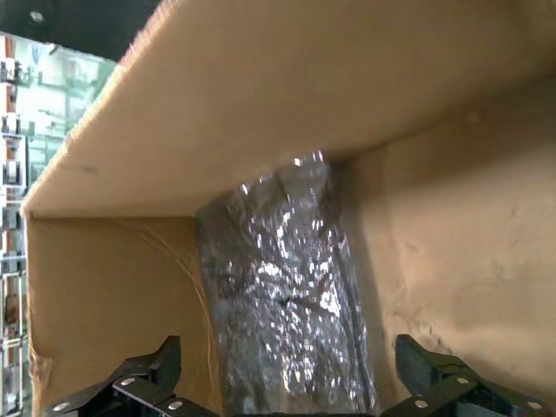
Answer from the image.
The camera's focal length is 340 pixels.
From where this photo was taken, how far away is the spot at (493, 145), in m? 0.169
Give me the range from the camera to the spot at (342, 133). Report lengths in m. 0.185
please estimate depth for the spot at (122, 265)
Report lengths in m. 0.286
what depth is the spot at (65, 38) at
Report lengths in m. 0.394
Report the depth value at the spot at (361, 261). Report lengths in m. 0.224
